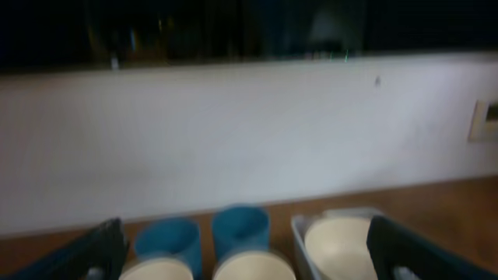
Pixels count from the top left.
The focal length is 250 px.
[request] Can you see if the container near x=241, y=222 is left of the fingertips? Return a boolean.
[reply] True
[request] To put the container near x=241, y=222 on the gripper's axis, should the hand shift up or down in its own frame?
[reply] down
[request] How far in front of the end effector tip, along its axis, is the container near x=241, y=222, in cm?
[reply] 25.2
